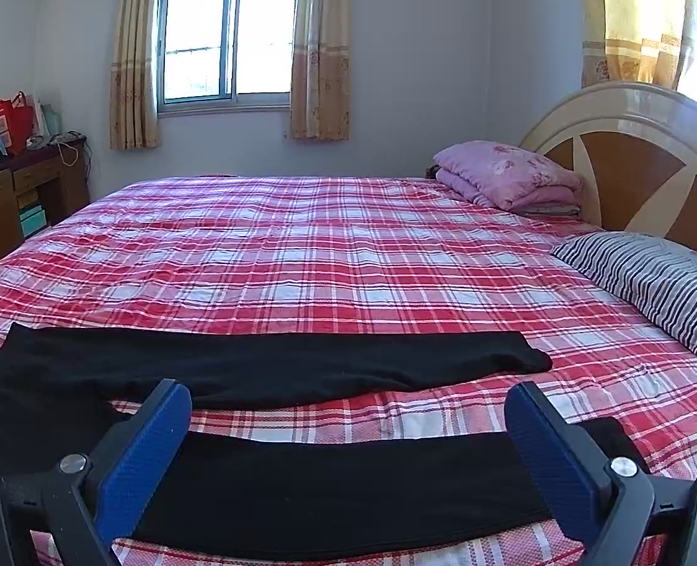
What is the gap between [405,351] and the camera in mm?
532

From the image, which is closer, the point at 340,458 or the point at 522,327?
the point at 340,458

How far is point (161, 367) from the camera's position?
0.466 metres

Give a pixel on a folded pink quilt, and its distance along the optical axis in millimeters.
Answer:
[504,170], 1236 millimeters

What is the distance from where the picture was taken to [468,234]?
1.006 m

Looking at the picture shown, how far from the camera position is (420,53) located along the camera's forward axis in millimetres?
2113

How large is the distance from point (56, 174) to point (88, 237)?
1.708 meters

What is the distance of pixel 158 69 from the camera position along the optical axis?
2.075m

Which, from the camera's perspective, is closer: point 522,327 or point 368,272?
point 522,327

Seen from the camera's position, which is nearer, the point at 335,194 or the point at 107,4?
the point at 335,194

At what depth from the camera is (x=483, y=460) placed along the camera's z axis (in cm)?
33.2

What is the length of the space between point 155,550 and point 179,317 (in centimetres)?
40.3

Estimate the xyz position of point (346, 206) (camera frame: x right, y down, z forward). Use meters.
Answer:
(-0.007, -0.246, 1.207)

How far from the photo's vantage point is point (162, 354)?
49.7 centimetres

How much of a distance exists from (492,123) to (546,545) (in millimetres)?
2464

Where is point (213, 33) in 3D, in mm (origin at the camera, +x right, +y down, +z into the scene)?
(-915, -1686, 2057)

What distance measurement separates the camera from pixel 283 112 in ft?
7.416

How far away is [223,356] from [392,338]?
24.8 centimetres
